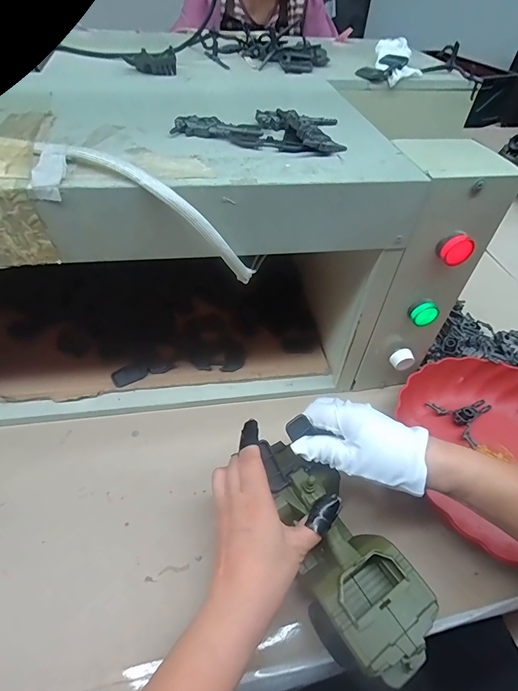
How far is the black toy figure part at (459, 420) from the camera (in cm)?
47.4
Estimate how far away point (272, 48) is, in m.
0.534
